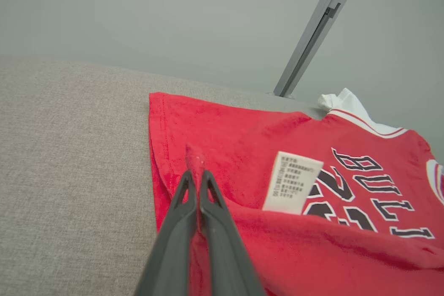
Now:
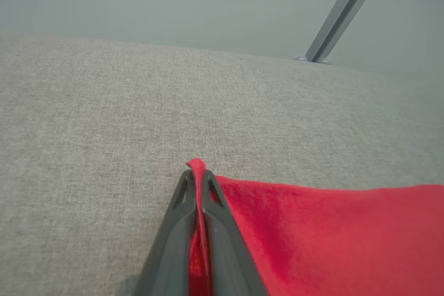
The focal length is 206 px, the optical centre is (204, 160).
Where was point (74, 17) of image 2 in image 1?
[107, 52]
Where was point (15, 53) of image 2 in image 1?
[82, 70]
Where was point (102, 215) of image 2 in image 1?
[121, 132]
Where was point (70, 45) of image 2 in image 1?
[110, 68]
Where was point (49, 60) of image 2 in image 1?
[99, 74]
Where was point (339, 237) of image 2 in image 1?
[225, 153]
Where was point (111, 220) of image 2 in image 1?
[125, 134]
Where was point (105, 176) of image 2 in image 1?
[124, 120]
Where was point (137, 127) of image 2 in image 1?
[140, 106]
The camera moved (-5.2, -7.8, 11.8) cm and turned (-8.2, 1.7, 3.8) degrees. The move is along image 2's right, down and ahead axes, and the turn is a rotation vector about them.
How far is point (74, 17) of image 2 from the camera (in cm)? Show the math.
Same point in image 1: (107, 52)
Lens distortion: too large to triangulate
Depth by eye ≈ 38.1 cm
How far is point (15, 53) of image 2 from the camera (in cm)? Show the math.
Same point in image 1: (82, 70)
Lens distortion: too large to triangulate
Depth by eye ≈ 14.7 cm
